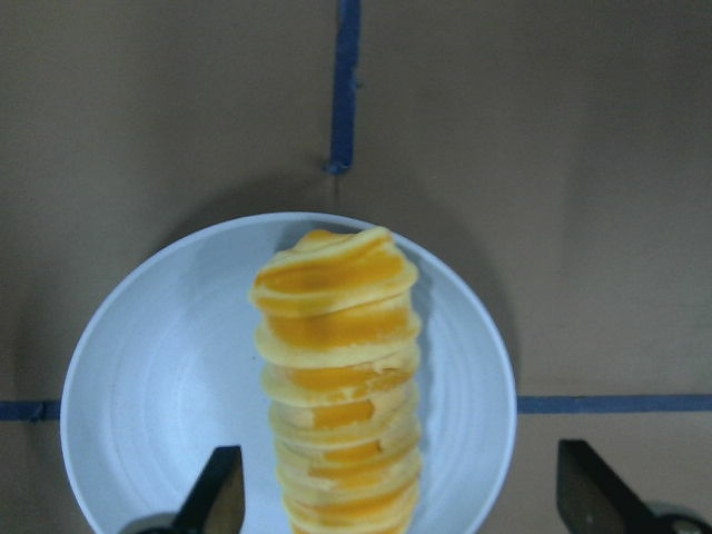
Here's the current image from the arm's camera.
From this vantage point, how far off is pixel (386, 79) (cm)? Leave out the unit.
22.3
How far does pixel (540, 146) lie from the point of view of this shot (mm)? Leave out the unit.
236
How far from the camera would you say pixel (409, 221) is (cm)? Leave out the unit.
23.9
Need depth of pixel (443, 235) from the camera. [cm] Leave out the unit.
24.2
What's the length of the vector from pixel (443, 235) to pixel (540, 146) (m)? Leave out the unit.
0.059
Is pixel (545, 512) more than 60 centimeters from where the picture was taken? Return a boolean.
false
